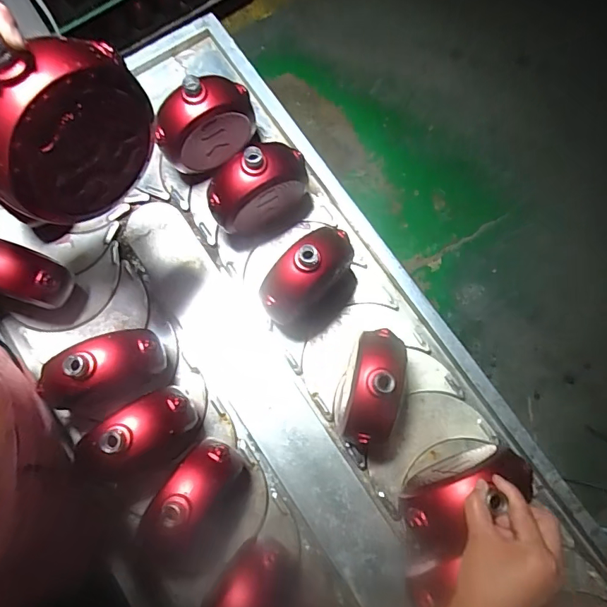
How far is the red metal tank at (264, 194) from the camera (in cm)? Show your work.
Edge pixels: (213, 217), (302, 155)
Real size ~ 14.4 cm
Size in the image = sqrt((302 - 213)**2 + (217 - 155)**2) = 108 px
Focal length ~ 450 px
Distance = focal length * real size / size in the image = 450 * 14.4 / 108 = 60.0 cm
